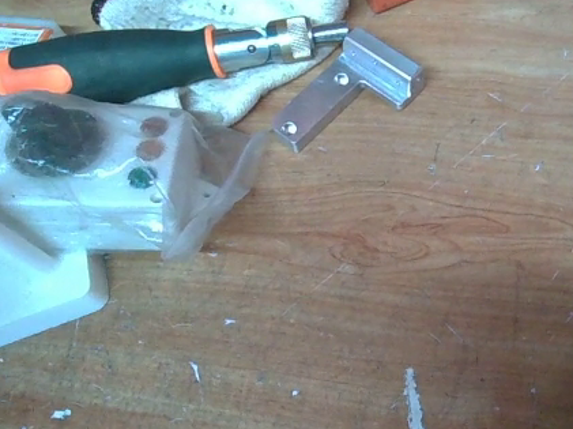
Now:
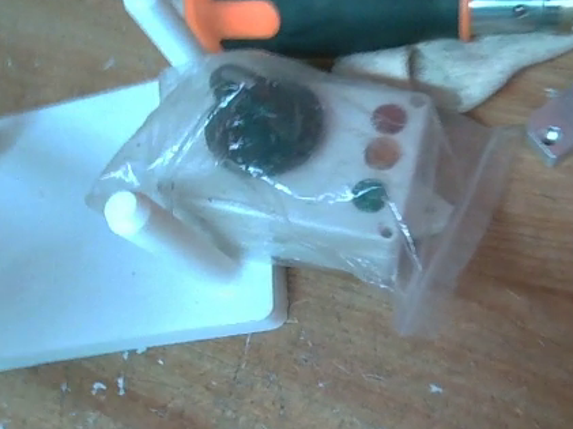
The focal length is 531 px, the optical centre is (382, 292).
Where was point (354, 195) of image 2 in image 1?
[128, 178]
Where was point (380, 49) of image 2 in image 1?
[158, 91]
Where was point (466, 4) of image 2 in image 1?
[211, 49]
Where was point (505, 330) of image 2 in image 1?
[276, 267]
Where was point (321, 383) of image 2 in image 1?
[140, 340]
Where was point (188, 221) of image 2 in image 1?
[3, 223]
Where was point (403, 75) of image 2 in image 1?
[177, 105]
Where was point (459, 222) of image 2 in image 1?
[226, 195]
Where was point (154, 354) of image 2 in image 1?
out of view
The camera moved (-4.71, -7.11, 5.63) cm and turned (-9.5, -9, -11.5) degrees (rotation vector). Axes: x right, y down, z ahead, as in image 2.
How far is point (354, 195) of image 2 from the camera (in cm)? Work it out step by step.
In image 1: (128, 178)
Lens distortion: small
Without the rotation = (128, 178) rotated by (9.5, 9, 11.5) degrees = (248, 50)
Parallax in y = 50 - 195 = -145 px
Pixels from centre = 50 - 292 = -242 px
Depth = (focal length * move down - pixels from centre * move ahead) / parallax = (531 * (-7.11) - (-242) * 5.63) / (-145) = (-3775.41 - (-1362.46)) / (-145) = -2412.95 / (-145) = 16.6 cm
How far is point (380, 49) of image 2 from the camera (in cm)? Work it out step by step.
In image 1: (158, 91)
Lens distortion: small
Without the rotation = (158, 91) rotated by (9.5, 9, 11.5) degrees = (290, -40)
Parallax in x = 290 - 380 = -90 px
Pixels from centre = 290 - 382 = -92 px
Depth = (focal length * move right - pixels from centre * move ahead) / parallax = (531 * (-4.71) - (-92) * 5.63) / (-90) = (-2501.01 - (-517.96)) / (-90) = -1983.05 / (-90) = 22.0 cm
